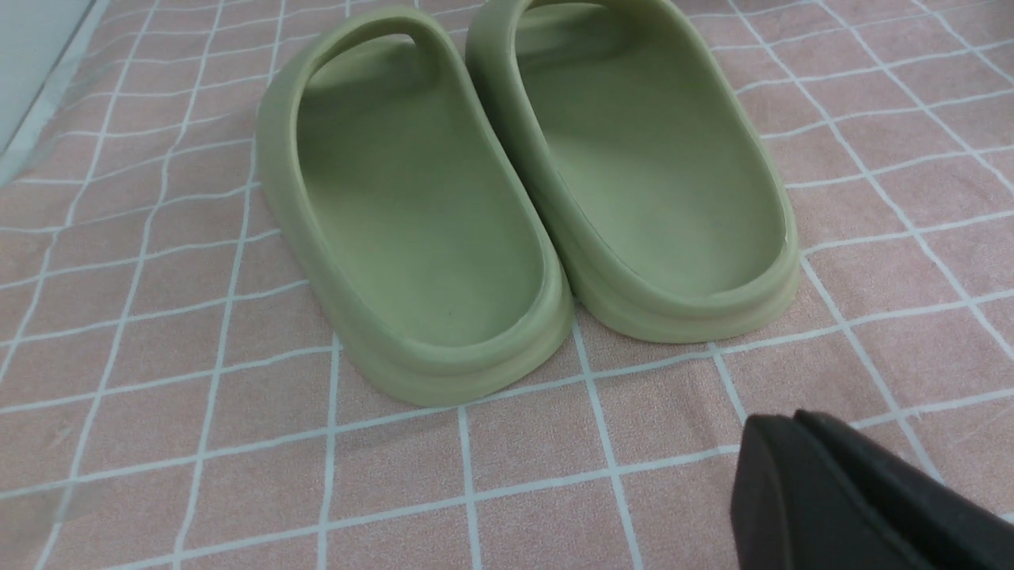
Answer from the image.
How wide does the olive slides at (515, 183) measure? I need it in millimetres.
approx. 96 mm
